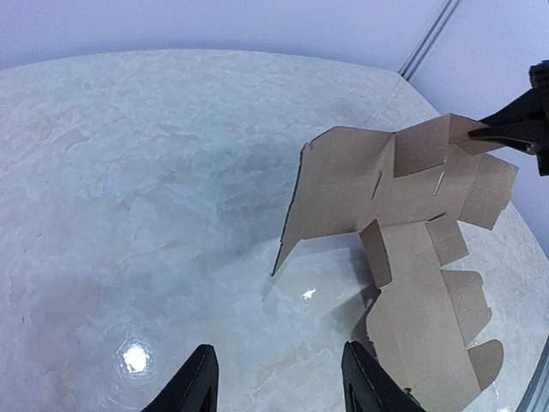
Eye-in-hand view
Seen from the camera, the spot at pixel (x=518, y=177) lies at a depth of 56.9 cm.
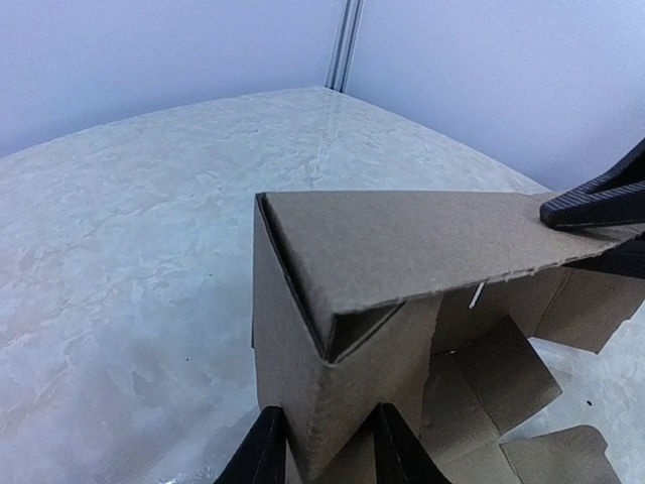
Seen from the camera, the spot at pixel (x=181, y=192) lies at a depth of 27.9 cm.
